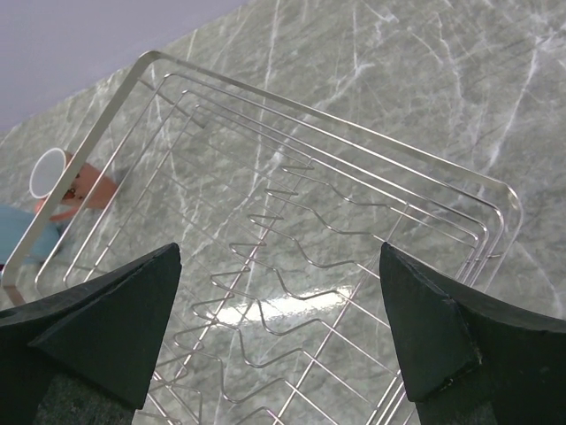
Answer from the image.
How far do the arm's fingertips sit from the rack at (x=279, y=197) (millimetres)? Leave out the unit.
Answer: 244
